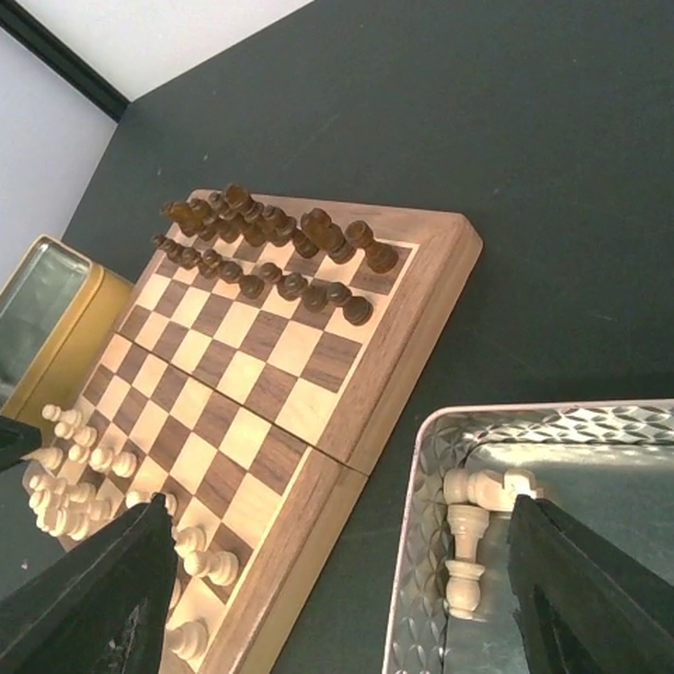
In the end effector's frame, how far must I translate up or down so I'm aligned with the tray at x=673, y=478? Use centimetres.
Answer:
down 6.1
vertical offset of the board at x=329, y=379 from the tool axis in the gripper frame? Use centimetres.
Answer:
down 7.5
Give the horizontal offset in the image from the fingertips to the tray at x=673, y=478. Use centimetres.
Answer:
right 12.3
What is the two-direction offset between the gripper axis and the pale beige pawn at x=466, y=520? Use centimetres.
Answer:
right 5.2 / down 9.0
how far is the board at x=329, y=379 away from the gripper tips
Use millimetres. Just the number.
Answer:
195
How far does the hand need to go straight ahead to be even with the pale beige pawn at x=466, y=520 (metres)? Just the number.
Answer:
0.096
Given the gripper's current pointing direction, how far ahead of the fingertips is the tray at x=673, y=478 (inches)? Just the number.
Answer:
3.5
